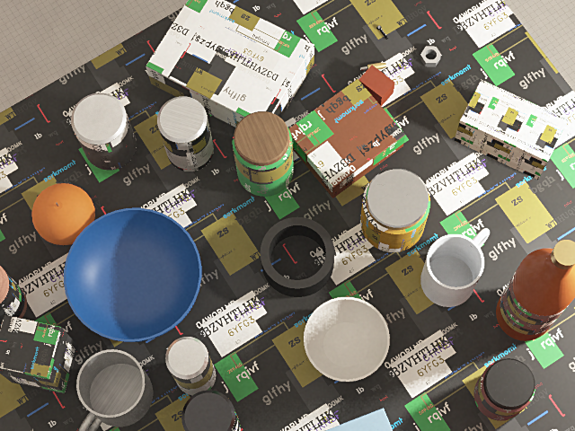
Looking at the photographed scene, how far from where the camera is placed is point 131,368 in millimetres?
1681

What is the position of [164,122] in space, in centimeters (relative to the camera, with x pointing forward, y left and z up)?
(165.8, 16.1, 12.2)

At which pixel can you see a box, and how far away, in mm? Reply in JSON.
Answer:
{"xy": [509, 129], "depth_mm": 1693}

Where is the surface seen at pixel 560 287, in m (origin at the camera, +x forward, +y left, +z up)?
(1.477, -0.319, -0.085)

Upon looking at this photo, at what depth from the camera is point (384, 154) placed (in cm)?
173.9

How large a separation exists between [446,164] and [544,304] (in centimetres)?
32.5

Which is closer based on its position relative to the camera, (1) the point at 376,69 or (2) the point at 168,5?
(1) the point at 376,69

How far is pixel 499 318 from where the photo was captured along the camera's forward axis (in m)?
1.68

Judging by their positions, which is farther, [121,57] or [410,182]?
[121,57]

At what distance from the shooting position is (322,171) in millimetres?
1712

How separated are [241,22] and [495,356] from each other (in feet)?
1.90

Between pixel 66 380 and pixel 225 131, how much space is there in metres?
0.41

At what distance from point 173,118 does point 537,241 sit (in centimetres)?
52.3

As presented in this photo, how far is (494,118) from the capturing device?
169.8 cm

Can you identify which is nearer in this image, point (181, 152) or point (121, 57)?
point (181, 152)

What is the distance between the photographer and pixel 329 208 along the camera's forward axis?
68.75 inches

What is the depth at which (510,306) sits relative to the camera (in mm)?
1592

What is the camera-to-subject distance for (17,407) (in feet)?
5.49
